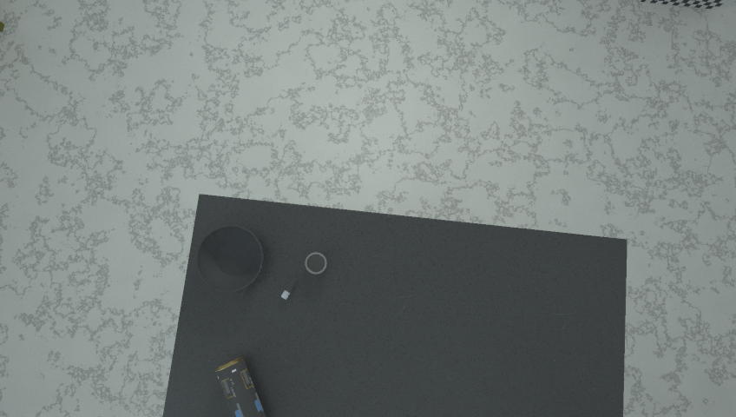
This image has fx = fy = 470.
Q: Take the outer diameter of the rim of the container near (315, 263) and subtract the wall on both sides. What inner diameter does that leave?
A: 0.035 m.
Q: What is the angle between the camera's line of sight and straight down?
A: 9 degrees.
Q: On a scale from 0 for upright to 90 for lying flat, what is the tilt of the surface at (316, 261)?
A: 89 degrees.
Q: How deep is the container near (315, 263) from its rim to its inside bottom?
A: 0.022 m.
